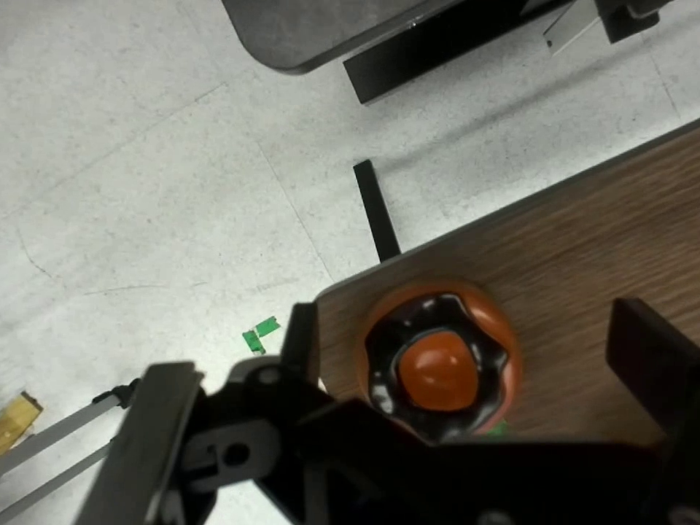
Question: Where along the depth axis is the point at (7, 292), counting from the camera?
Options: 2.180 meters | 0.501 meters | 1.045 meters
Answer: 1.045 meters

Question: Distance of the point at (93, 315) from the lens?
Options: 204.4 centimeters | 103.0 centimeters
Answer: 103.0 centimeters

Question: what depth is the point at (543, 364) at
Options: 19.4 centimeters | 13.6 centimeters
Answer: 19.4 centimeters

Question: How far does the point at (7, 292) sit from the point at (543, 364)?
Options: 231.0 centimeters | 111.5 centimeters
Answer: 111.5 centimeters

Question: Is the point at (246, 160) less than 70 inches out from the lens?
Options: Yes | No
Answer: Yes

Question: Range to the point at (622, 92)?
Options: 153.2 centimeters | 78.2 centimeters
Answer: 78.2 centimeters

